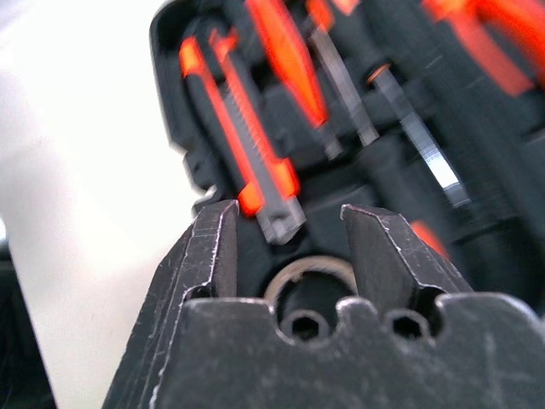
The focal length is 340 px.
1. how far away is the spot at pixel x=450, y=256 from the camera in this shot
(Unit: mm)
The distance from the camera to the spot at pixel x=450, y=256 is 139 millimetres.
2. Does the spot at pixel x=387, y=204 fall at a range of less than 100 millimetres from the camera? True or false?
false
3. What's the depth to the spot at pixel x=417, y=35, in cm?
The camera is separated from the spot at pixel x=417, y=35 by 16.5 centimetres.
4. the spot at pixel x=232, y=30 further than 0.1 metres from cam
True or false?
true
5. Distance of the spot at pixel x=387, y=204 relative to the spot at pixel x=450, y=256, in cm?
Straight-line distance, the spot at pixel x=450, y=256 to the spot at pixel x=387, y=204: 3.3 centimetres.
